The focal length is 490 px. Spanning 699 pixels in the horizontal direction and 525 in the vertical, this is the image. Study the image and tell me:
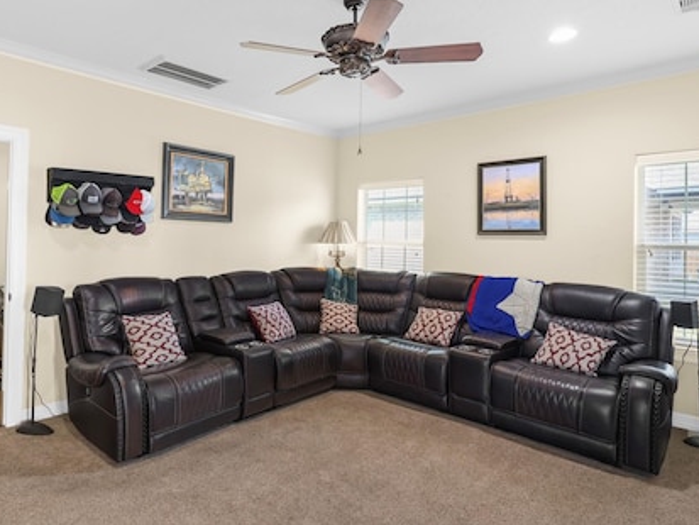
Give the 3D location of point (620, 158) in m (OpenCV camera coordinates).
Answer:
(2.19, -0.87, 4.32)

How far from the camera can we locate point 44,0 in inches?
104

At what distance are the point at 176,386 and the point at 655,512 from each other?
278cm

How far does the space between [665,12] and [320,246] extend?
3979 millimetres

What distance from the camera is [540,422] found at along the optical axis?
3.64m

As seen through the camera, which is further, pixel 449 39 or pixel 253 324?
pixel 253 324

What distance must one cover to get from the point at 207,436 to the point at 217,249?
199 cm

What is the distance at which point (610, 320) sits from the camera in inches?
159

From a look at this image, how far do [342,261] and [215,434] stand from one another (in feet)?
10.00

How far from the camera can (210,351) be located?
3.98m

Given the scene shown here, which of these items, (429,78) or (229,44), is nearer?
(229,44)

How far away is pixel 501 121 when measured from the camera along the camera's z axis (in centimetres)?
493

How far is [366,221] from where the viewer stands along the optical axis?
6.12 m

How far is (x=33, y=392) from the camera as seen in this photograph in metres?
3.39

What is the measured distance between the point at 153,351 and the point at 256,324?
1086 mm

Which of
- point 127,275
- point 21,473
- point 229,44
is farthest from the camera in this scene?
point 127,275

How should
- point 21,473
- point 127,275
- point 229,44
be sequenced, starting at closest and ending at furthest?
point 21,473 → point 229,44 → point 127,275

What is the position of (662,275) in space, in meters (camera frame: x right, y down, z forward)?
(2.45, 0.09, 4.27)

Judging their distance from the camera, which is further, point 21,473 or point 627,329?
point 627,329

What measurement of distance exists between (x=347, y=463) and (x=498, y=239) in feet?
9.02

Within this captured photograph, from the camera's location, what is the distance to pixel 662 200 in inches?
167

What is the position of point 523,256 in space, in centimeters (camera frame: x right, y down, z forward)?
(159, -7, 485)

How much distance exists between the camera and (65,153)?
3611 millimetres
